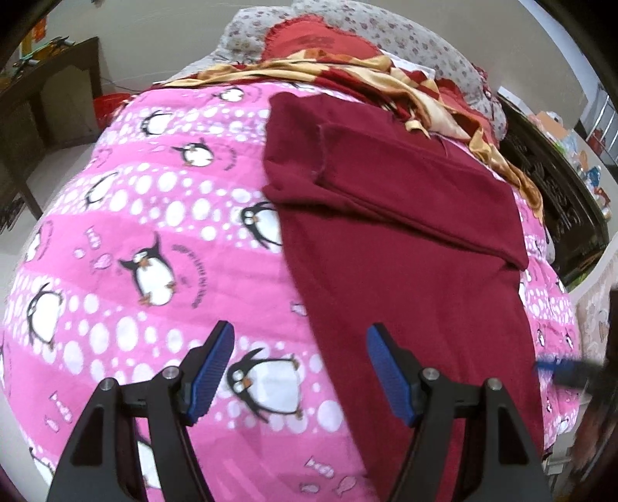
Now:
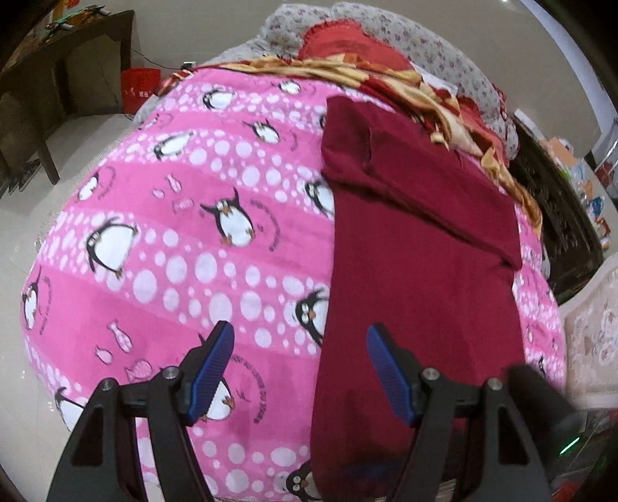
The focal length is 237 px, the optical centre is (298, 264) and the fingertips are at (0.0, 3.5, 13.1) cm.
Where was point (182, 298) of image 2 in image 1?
[107, 370]
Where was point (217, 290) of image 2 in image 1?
[139, 359]
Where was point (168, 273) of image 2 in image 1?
[92, 343]
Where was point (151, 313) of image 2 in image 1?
[83, 384]
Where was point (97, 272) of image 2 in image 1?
[35, 344]
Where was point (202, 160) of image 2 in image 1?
[122, 204]
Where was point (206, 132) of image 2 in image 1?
[130, 168]
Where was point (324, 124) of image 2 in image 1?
[267, 130]
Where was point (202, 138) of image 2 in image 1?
[126, 176]
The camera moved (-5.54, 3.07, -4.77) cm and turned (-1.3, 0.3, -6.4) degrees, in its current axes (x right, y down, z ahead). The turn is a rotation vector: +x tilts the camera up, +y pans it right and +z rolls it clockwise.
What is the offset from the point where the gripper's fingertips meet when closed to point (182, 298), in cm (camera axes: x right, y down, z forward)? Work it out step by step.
Match in image 1: (107, 370)
Lens distortion: too large to triangulate
Depth by eye ≈ 16.3 cm
Right of the camera ≈ -8.8 cm
Down from the camera ≈ 2.6 cm
Offset = (right, down, depth) − fingertips = (-8.8, 2.6, 16.3) − (0.0, 3.5, 13.1) = (-8.8, -0.9, 3.2) cm
Would closing now pinch that exact spot? no
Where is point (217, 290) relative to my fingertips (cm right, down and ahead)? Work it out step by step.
Match in image 1: (139, 359)
Lens distortion: too large to triangulate
Depth by eye ≈ 17.7 cm
Right of the camera ≈ -6.3 cm
Down from the camera ≈ 2.1 cm
Offset = (right, down, depth) − fingertips = (-6.3, 2.1, 17.7) − (0.0, 3.5, 13.1) = (-6.3, -1.4, 4.6) cm
Would closing now pinch that exact spot? no
